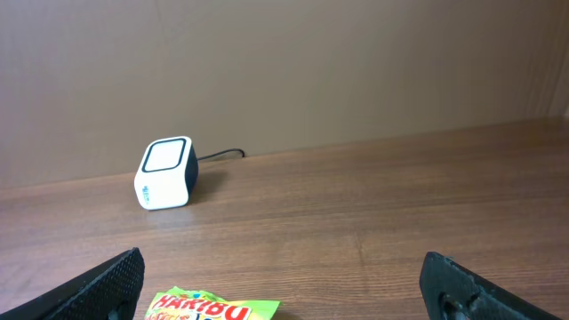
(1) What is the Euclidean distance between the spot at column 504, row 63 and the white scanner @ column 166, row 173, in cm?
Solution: approx. 66.1 cm
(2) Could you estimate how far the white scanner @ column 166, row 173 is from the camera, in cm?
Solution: approx. 48.3 cm
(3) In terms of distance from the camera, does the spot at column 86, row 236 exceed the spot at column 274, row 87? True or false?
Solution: false
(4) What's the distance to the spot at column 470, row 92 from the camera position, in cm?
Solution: approx. 57.7 cm
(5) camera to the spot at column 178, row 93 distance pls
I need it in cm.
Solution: approx. 58.9 cm
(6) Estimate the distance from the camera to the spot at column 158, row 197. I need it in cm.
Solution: approx. 49.0 cm
